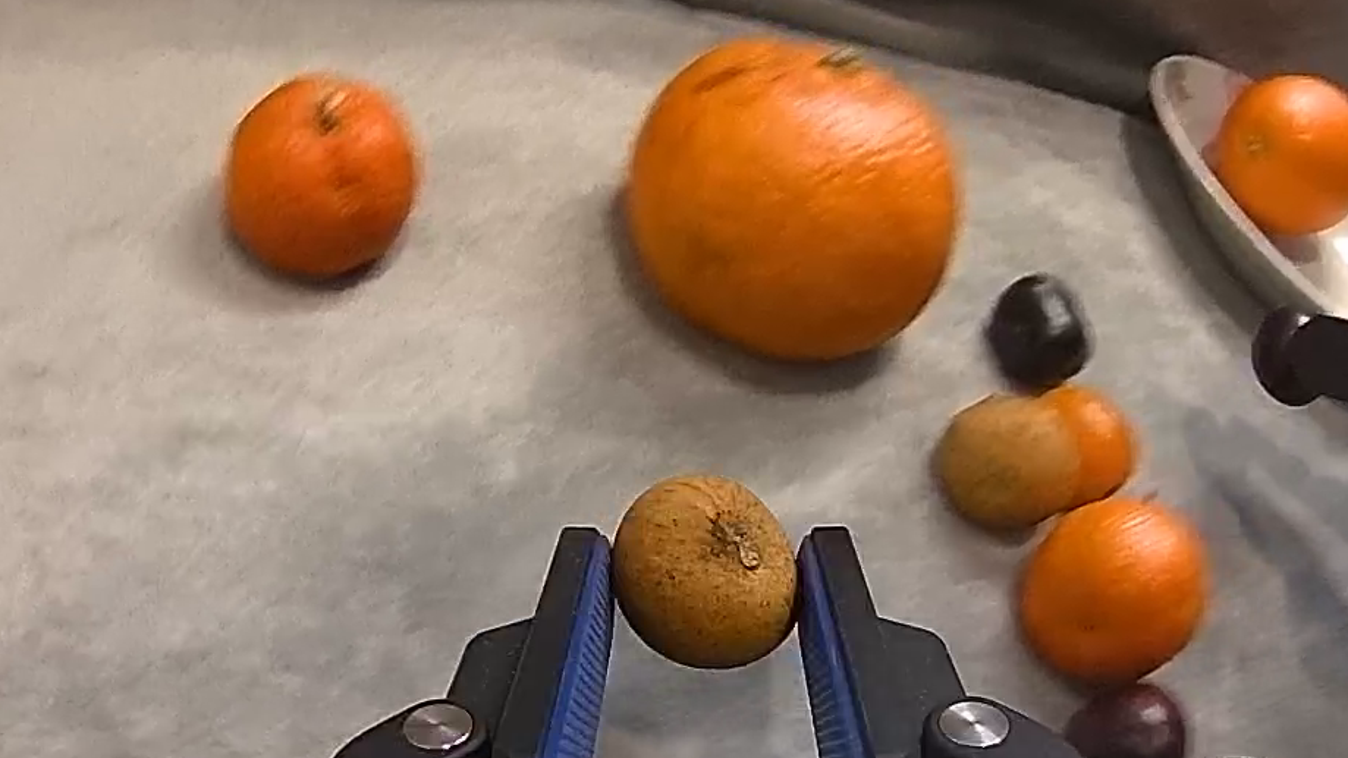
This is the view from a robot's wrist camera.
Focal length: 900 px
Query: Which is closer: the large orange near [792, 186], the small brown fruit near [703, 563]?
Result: small brown fruit
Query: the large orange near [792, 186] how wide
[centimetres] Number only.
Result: 6.7
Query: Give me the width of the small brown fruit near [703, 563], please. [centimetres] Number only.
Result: 2.4
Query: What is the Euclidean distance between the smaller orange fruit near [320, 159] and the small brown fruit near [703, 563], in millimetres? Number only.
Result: 108
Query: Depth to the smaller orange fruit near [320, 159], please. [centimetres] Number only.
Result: 16.0
